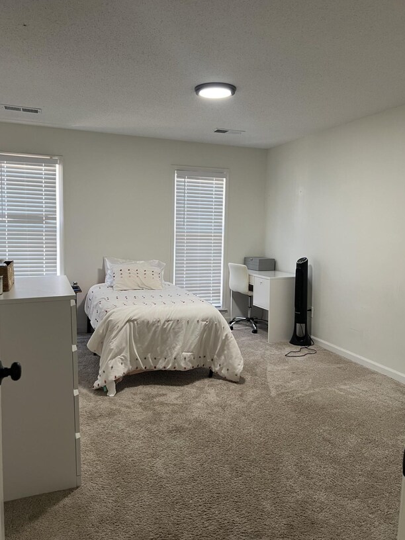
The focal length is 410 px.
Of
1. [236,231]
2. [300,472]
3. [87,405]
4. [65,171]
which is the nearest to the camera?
[300,472]

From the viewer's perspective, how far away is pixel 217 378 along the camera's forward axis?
3.91 metres

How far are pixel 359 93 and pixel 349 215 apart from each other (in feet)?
4.45

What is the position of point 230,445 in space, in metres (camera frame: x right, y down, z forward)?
(0.18, 1.15, 2.70)

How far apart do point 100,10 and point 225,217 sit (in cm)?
391

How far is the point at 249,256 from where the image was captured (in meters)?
6.19

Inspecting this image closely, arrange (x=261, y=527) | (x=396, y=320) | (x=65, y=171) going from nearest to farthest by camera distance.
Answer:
1. (x=261, y=527)
2. (x=396, y=320)
3. (x=65, y=171)

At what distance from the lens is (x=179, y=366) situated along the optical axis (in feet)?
12.1

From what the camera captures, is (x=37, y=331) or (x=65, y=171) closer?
(x=37, y=331)

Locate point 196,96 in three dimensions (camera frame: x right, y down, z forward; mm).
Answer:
(-56, -1557, 3685)

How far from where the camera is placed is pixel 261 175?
20.1 feet

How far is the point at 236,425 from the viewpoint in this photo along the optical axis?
9.78ft

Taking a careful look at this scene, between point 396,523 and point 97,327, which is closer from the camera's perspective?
point 396,523

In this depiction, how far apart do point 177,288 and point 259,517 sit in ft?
10.3

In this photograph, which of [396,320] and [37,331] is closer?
[37,331]

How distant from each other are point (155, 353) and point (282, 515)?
6.18ft

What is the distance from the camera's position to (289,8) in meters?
2.18

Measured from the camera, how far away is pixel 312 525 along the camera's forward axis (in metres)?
2.01

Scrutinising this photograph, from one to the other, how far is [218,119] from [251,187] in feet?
5.87

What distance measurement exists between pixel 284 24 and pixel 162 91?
1466mm

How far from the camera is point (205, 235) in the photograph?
5941mm

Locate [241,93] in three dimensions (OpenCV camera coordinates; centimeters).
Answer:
(34, -154, 357)

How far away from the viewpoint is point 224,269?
6083 mm
